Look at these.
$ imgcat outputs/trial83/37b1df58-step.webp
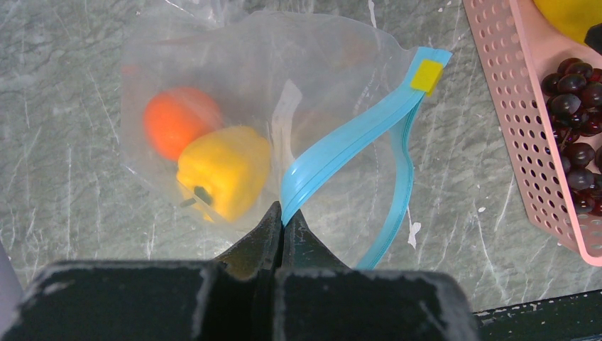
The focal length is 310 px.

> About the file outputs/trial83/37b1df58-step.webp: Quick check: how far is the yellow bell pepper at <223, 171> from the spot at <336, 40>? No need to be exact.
The real-world distance between the yellow bell pepper at <223, 171> and the spot at <336, 40> is approximately 7 inches.
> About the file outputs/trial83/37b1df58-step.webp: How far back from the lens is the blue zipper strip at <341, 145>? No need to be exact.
The camera is separated from the blue zipper strip at <341, 145> by 5 inches.
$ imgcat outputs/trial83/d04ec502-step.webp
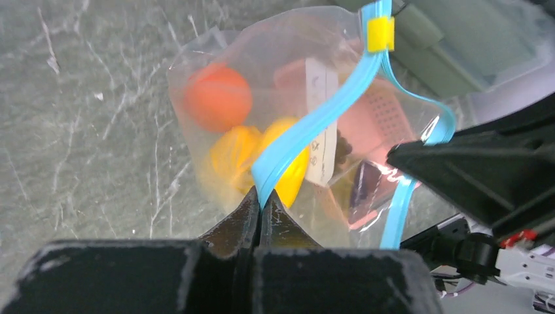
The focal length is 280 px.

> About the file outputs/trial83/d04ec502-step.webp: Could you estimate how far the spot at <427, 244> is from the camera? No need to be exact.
Measured from the camera, the spot at <427, 244> is 24 inches away.
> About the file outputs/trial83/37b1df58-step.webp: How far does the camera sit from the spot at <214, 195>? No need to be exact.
Measured from the camera, the spot at <214, 195> is 10 inches away.
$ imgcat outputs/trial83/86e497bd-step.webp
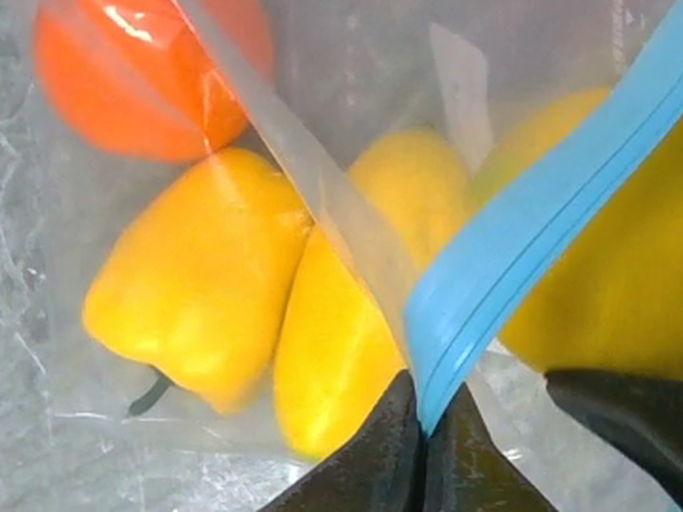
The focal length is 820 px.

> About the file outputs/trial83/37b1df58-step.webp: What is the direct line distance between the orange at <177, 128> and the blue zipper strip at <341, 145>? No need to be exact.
A straight line from the orange at <177, 128> to the blue zipper strip at <341, 145> would be 8 inches long.
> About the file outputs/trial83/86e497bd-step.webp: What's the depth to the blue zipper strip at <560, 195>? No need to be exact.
The blue zipper strip at <560, 195> has a depth from the camera of 4 inches.
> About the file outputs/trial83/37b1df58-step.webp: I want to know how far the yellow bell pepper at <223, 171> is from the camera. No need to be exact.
Measured from the camera, the yellow bell pepper at <223, 171> is 10 inches away.
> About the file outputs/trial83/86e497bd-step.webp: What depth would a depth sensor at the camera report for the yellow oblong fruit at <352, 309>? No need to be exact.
The camera depth at the yellow oblong fruit at <352, 309> is 11 inches.
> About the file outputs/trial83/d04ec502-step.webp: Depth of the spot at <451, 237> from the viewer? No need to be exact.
The camera's distance to the spot at <451, 237> comes out to 23 inches.
